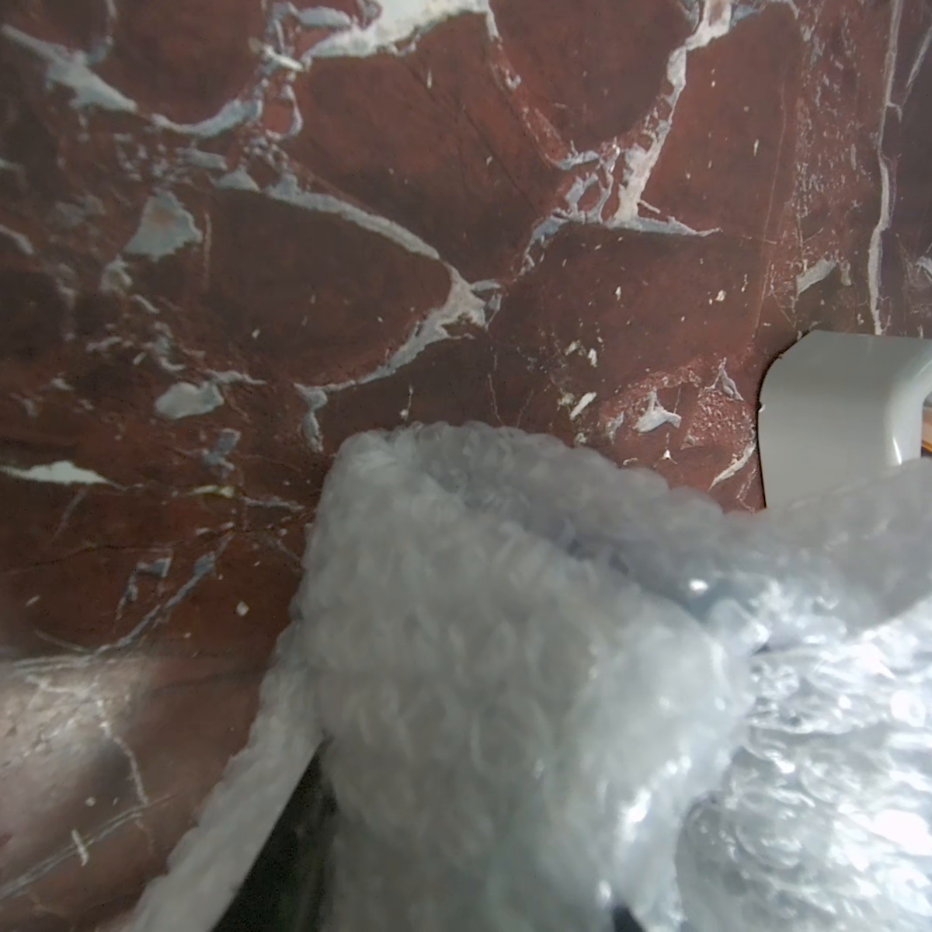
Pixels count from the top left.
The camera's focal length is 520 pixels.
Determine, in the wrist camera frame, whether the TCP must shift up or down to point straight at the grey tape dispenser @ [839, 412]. up
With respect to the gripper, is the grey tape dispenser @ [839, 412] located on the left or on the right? right
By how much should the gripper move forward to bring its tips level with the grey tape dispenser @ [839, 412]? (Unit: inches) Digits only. 4.9
